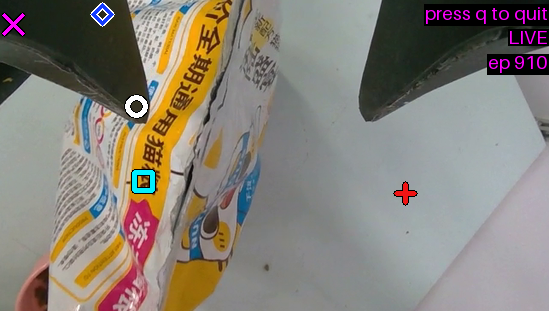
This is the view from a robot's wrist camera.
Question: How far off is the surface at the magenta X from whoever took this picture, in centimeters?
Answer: 6.2 cm

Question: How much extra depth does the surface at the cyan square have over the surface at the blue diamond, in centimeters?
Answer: 11.0 cm

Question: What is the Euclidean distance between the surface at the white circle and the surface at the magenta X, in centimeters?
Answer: 6.9 cm

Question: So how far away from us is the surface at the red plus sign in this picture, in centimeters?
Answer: 61.6 cm

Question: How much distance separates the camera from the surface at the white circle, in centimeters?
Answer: 13.1 cm

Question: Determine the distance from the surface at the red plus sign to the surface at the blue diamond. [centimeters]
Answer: 58.7 cm

